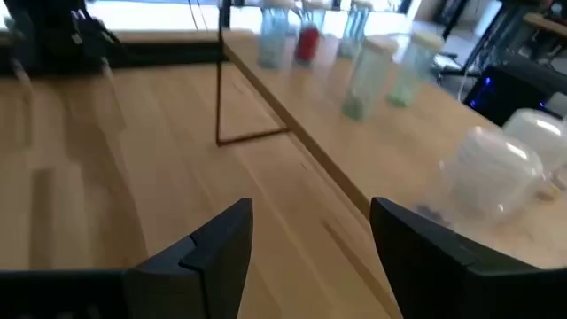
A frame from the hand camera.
tool tip to the bottle at x=426, y=43, in tool frame
A. right by 9.8 centimeters, down by 6.2 centimeters and forward by 15.0 centimeters
B. left by 9.8 centimeters, up by 6.2 centimeters and forward by 15.0 centimeters
C. right by 9.8 centimeters, up by 6.2 centimeters and forward by 15.0 centimeters
D. left by 9.8 centimeters, down by 6.2 centimeters and forward by 15.0 centimeters
C
